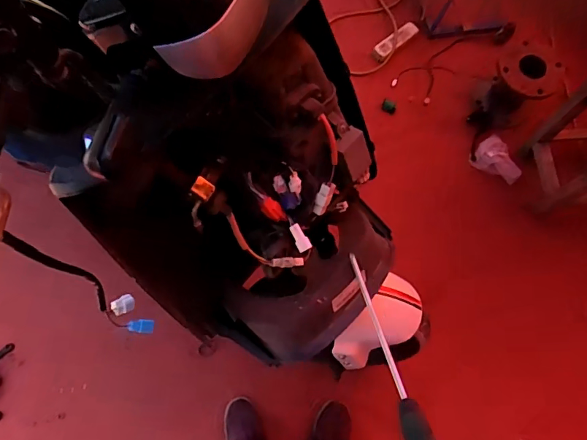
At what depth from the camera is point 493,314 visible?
1.715 meters

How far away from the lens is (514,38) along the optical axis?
1.760m

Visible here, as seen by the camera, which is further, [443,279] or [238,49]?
[443,279]

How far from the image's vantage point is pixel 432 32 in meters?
1.634

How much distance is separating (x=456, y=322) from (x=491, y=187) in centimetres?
58.8

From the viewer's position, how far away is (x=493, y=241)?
5.478 feet

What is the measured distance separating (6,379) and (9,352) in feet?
0.231

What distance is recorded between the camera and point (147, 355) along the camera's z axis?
4.194 ft

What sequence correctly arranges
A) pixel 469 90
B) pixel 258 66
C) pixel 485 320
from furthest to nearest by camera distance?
1. pixel 485 320
2. pixel 469 90
3. pixel 258 66

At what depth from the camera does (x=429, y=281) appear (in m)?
1.889

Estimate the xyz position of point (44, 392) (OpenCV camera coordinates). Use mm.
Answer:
(-690, 477, 1224)

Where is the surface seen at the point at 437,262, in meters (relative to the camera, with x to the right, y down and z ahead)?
(0.599, 0.176, 1.857)

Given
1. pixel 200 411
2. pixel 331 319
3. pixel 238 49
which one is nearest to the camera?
pixel 238 49

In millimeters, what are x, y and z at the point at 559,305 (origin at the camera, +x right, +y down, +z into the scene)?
(887, 285, 1495)

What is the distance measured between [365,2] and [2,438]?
1.795 m

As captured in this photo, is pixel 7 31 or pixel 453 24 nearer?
pixel 7 31

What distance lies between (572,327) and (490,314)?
0.977ft

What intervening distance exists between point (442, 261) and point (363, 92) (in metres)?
0.767

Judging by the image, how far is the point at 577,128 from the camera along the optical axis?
5.503 ft

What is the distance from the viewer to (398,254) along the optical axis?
6.309 feet

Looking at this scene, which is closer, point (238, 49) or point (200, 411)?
point (238, 49)

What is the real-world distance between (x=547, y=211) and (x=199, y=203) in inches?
52.80

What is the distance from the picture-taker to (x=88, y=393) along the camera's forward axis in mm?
1234
